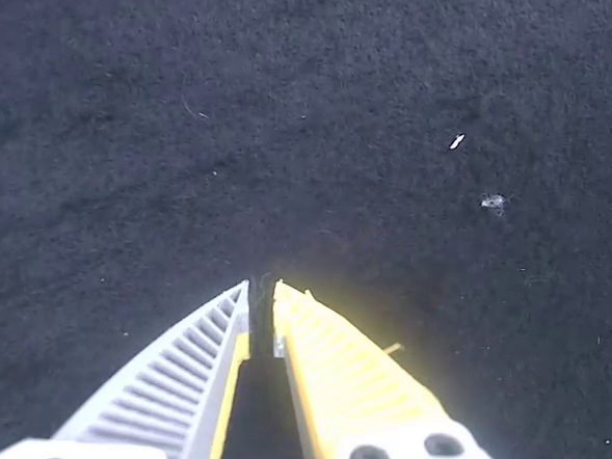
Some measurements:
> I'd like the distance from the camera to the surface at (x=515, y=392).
190 millimeters
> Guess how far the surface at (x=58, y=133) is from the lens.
139 millimeters
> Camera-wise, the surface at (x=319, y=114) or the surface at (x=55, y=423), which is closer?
The surface at (x=55, y=423)
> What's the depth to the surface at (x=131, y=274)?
144 millimeters
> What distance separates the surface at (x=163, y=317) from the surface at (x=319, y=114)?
85 millimeters
